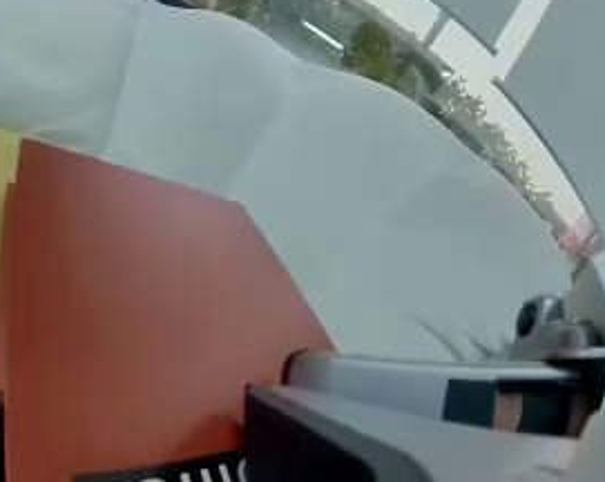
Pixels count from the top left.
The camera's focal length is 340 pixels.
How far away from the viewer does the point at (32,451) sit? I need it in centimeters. 6.6
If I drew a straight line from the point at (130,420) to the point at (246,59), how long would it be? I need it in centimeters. 44.2
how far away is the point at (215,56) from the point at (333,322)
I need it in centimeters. 34.0
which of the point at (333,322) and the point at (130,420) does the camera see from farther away point at (333,322)
